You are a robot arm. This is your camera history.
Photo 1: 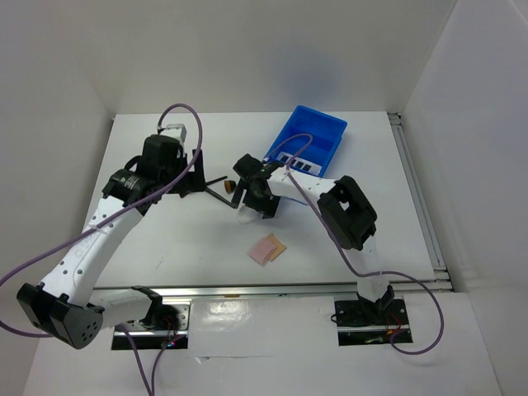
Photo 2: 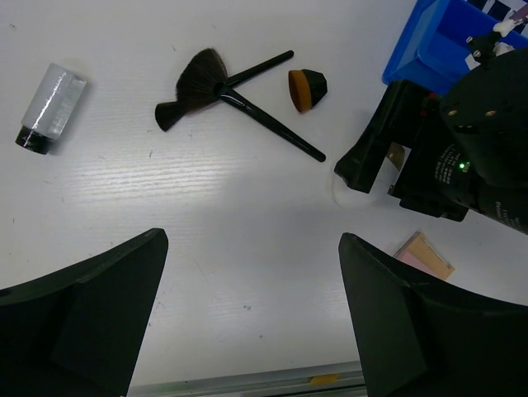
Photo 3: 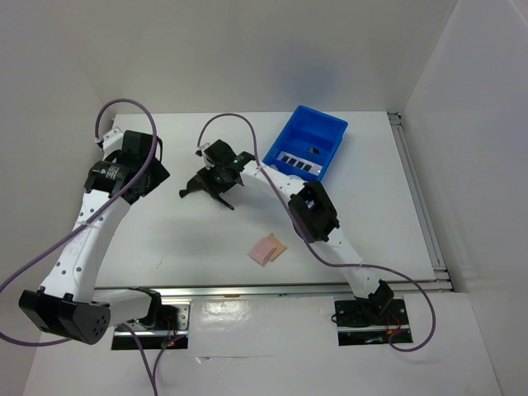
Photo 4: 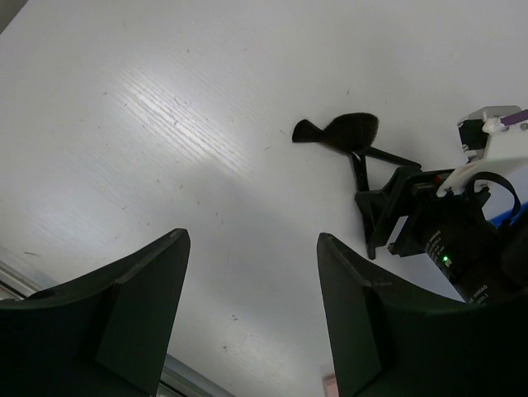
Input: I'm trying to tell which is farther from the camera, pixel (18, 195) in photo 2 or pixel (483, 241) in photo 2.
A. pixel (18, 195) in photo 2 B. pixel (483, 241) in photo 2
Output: B
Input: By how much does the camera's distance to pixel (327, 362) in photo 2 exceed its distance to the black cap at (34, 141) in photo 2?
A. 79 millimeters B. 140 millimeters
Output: A
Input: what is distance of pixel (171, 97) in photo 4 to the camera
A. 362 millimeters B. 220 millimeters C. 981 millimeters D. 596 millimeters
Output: A
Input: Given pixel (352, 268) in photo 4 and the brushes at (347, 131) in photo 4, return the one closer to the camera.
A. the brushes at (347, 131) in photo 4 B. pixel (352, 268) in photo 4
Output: B
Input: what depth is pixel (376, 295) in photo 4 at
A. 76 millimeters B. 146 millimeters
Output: A
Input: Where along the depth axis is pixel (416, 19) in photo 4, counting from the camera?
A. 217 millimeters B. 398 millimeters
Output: B
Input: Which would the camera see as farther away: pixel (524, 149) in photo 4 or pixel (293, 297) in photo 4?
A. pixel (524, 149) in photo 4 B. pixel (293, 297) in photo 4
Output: B
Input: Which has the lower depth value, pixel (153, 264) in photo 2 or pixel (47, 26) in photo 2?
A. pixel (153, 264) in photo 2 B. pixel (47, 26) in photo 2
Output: A
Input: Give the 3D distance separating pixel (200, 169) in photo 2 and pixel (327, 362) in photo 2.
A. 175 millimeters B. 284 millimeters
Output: B
